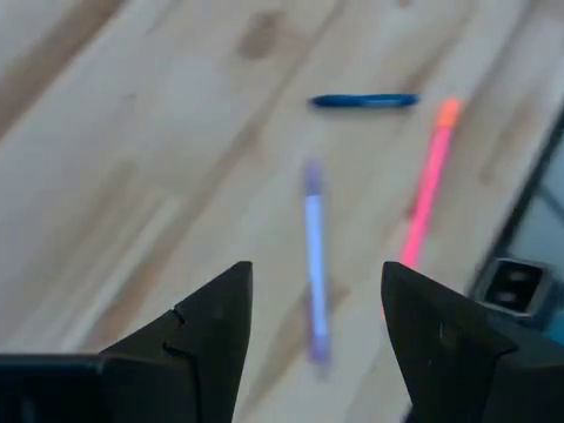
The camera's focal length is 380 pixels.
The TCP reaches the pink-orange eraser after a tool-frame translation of 115 millimetres to the right, 32 millimetres up and 212 millimetres forward.
